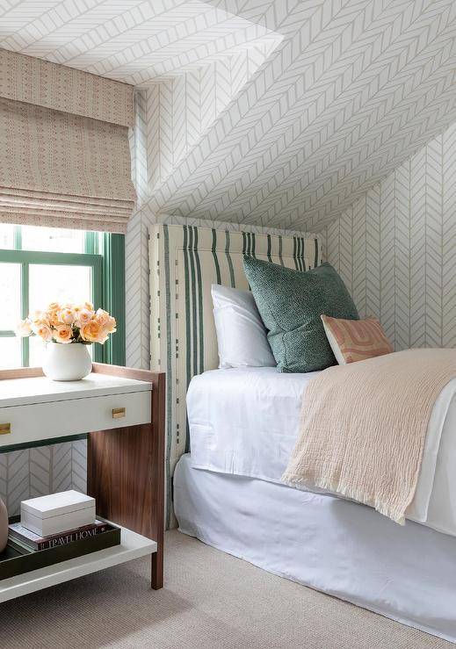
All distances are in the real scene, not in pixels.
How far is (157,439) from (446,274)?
73.1 inches

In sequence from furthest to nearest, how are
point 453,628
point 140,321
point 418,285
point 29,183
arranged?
point 418,285 → point 140,321 → point 29,183 → point 453,628

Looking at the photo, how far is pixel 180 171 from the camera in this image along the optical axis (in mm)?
2748

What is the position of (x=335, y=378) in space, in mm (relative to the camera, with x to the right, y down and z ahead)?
(366, 186, 2203)

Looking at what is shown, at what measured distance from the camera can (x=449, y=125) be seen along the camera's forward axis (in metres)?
3.28

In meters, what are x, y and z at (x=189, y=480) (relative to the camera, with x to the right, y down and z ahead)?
(-0.17, 0.67, 2.77)

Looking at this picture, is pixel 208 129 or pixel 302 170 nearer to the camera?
pixel 208 129

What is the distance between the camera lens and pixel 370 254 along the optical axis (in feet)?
11.9

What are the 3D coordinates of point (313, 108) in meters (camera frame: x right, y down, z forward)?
(0.36, -0.91, 2.71)

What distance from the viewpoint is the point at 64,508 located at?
2.16 meters

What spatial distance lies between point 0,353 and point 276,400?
1117 mm

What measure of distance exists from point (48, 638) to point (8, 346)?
1.13 metres

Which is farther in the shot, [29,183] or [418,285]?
[418,285]

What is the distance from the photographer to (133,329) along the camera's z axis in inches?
112

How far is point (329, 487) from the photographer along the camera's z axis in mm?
2086

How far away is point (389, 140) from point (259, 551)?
2029 millimetres

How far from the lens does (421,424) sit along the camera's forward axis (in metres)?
1.90

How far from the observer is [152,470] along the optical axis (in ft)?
7.54

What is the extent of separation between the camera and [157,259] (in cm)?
283

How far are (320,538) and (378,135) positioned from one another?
1.90 m

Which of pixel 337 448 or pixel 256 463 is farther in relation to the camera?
pixel 256 463

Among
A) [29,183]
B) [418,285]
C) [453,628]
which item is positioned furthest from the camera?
[418,285]

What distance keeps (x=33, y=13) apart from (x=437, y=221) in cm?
221
